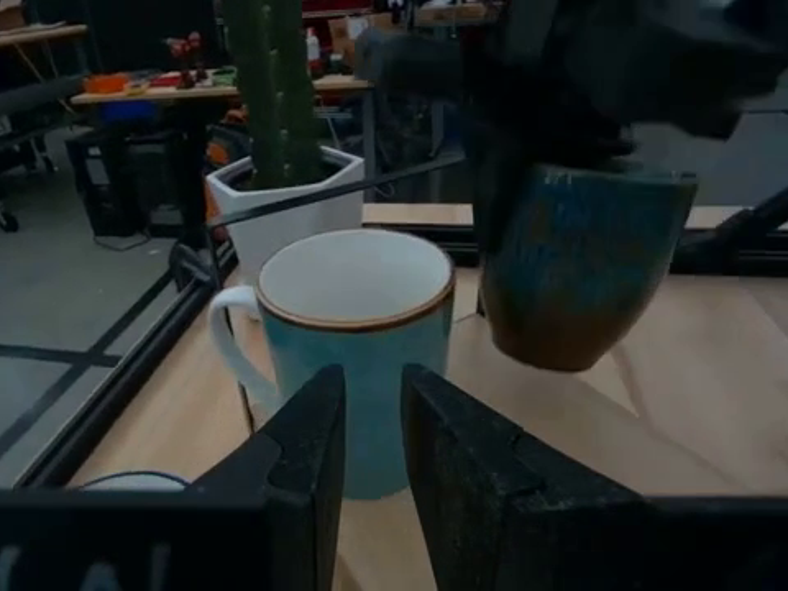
Query: Quick one: is the dark speckled mug at pixel (583,261) leftward of the tool tip? Yes or no?
Result: No.
Query: Would a 200 millimetres advance of the TCP along its approach vector fall short of the dark speckled mug at pixel (583,261)? Yes or no?
Result: No.
